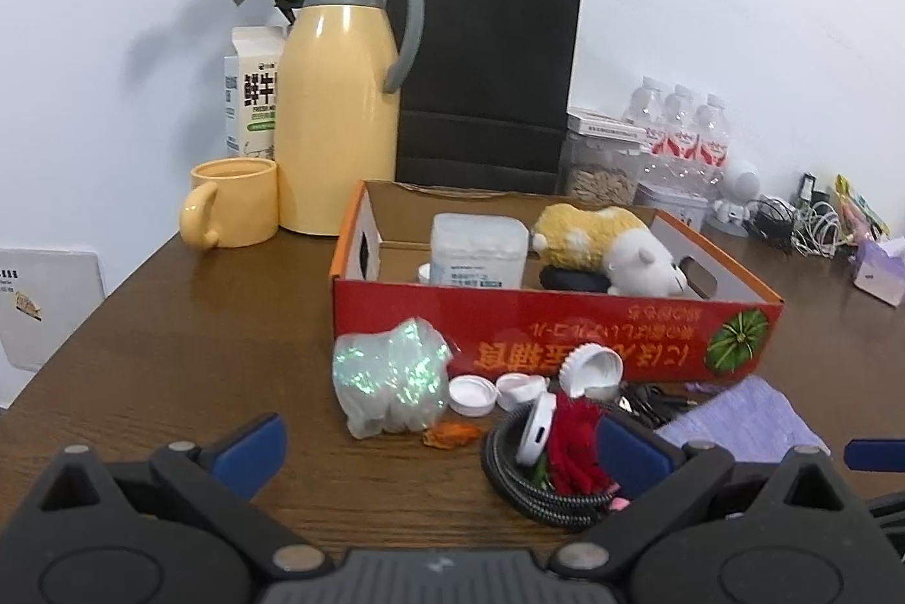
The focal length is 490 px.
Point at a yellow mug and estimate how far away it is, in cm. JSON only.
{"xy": [231, 204], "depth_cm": 45.3}
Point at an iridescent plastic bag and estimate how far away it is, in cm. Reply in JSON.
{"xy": [390, 378], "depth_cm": 23.4}
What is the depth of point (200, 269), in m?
0.42
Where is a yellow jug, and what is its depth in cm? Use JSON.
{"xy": [340, 71], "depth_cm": 44.3}
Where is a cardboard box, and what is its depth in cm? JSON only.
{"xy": [499, 330], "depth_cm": 29.1}
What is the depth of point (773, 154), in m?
0.74
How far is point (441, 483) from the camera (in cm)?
23.6
